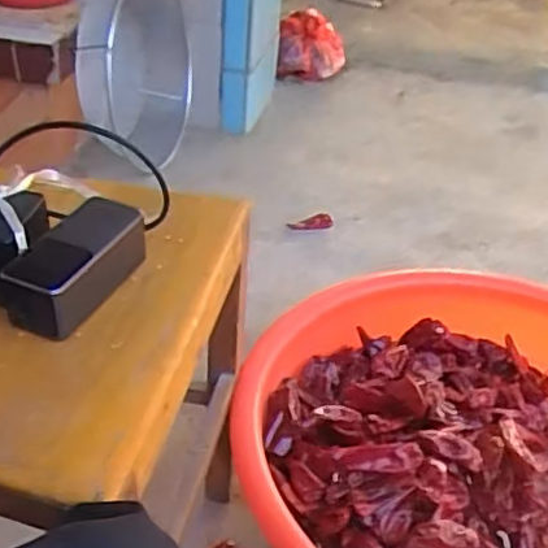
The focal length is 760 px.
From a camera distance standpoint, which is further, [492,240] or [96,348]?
[492,240]

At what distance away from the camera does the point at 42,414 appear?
50.0cm

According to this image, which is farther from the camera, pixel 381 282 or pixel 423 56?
pixel 423 56

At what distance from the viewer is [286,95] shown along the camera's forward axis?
6.511 feet

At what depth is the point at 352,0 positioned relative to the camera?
250.3cm

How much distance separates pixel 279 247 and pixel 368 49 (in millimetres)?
915

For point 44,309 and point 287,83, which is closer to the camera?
point 44,309

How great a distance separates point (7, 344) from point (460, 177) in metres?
1.31

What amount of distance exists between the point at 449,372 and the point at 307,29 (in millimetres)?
1267

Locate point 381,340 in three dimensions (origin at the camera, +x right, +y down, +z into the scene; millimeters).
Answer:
(140, 90, 1002)

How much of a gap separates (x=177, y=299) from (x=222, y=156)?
41.66 inches

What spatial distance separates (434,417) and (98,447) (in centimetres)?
47.9

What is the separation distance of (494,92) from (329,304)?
129.6 centimetres

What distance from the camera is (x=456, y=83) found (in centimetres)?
212.5

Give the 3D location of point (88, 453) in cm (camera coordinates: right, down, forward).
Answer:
(-12.0, 11.7, 47.5)

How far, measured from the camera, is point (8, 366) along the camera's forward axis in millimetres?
534

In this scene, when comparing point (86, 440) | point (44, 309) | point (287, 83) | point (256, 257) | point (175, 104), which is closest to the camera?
point (86, 440)

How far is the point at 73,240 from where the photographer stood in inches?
23.01

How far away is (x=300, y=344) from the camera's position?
0.93 meters

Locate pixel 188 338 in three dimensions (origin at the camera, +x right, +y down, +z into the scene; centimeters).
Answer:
(-6.6, 5.0, 58.2)

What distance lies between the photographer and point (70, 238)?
0.59 m

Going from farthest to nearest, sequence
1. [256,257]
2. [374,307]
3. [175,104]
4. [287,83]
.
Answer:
[287,83], [175,104], [256,257], [374,307]

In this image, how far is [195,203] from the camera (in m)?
0.74
